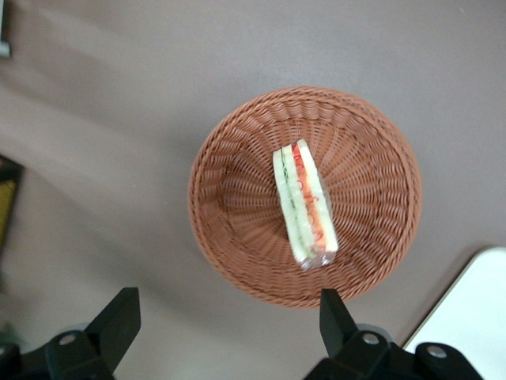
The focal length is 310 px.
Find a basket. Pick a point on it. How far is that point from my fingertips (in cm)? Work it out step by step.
Where the fingertips would meet: at (232, 292), depth ≈ 16.3 cm
Basket: at (230, 229), depth ≈ 45.6 cm
Ahead = object depth - fingertip depth = 45.6 - 16.3 = 29.3 cm
Right of the fingertips ≈ -2.4 cm
Down from the fingertips ≈ 0.1 cm
Total distance = √(ahead² + right² + down²) = √(29.3² + (-2.4)² + 0.1²) = 29.4 cm
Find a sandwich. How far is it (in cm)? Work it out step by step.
Location: (304, 203)
Edge pixels: (281, 210), (328, 199)
Size in pixels = √((328 - 281)² + (210 - 199)²) = 48 px
Actual size ≈ 5.5 cm
Depth = focal length × actual size / size in pixels = 310 × 5.5 / 48 = 35.5 cm
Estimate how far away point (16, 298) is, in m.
0.539
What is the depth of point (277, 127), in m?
0.409
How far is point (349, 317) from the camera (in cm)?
11.9
